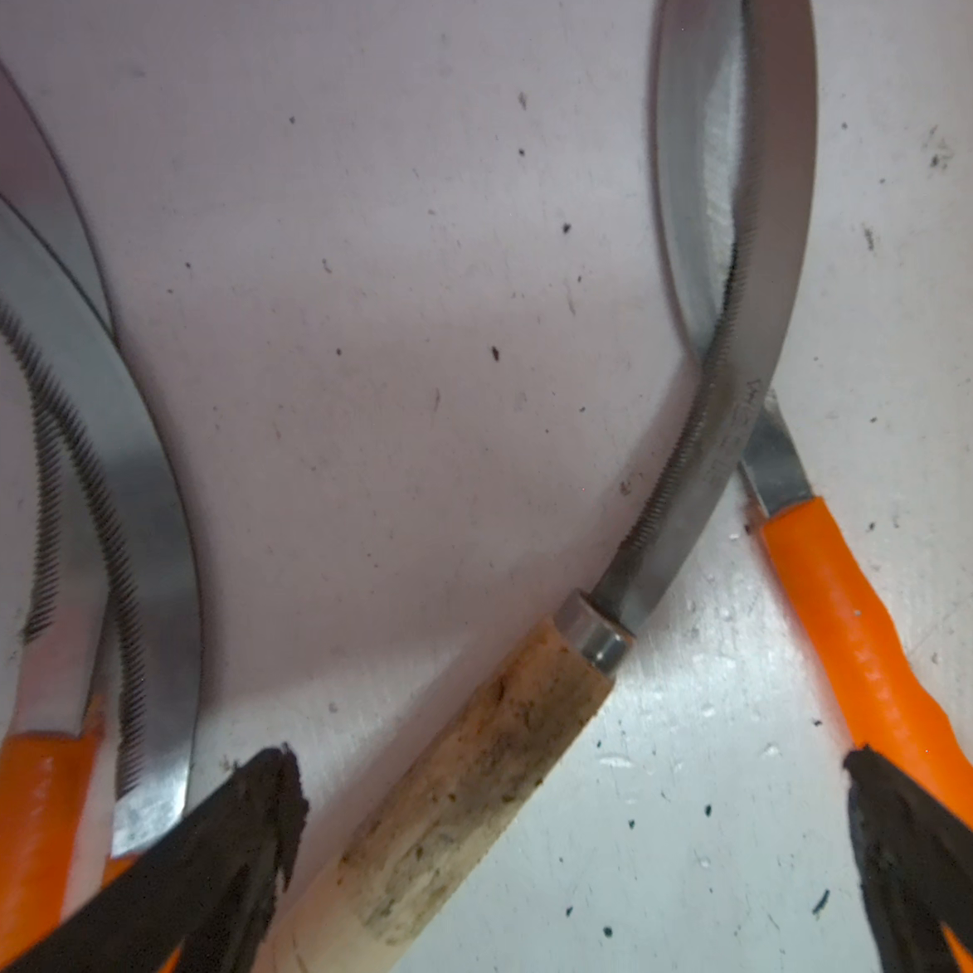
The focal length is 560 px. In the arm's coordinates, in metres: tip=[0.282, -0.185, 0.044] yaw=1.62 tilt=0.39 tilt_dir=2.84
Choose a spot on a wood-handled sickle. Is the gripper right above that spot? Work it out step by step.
Wood-handled sickle: pixel (477, 770)
Going straight down, the gripper lands at: (549, 732)
Gap right in the picture ≈ -0.014 m
Gap up in the picture ≈ -0.007 m
Picture right, in the arm's axes = (cos(yaw), sin(yaw)) = (cos(1.62), sin(1.62)) = (-0.049, 0.999)
Picture up, in the arm's axes = (-sin(yaw), cos(yaw)) = (-0.999, -0.049)
Move = gap right × picture right + gap up × picture up = -0.014 × (-0.049, 0.999) + (-0.007) × (-0.999, -0.049) = (0.008, -0.014) m
Goal = tip + move = (0.282, -0.185) + (0.008, -0.014) = (0.290, -0.199) m
Distance to move = √(0.008² + (-0.014)²) = 0.016 m
Lined up (within 0.02 m)? 0.016 < 0.02, so yes
